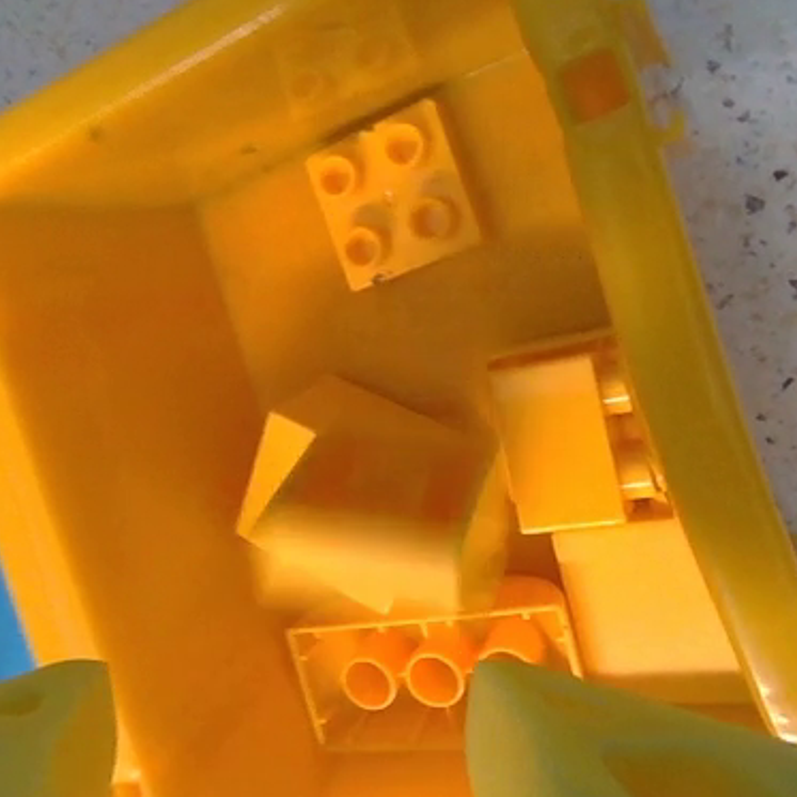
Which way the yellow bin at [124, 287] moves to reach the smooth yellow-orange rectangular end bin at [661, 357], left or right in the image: right.
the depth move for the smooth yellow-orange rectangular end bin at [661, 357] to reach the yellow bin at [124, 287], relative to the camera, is farther
